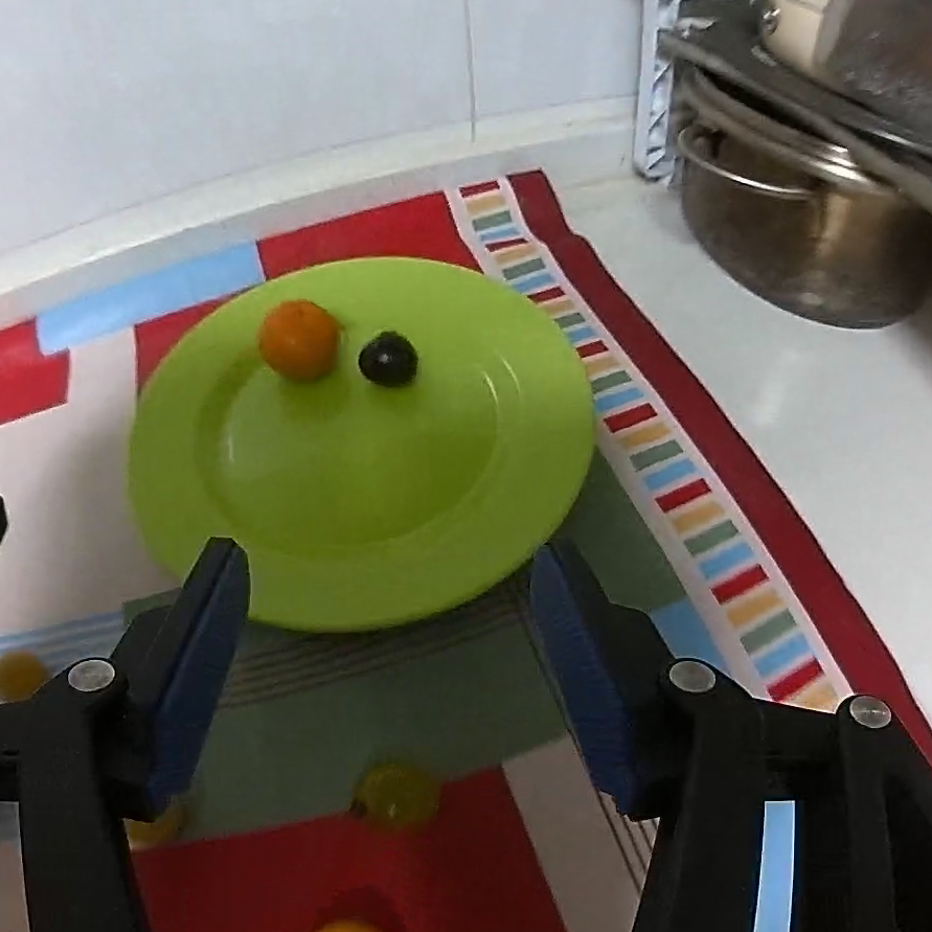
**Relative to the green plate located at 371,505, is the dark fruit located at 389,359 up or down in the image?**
Up.

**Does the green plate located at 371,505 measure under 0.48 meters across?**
Yes.

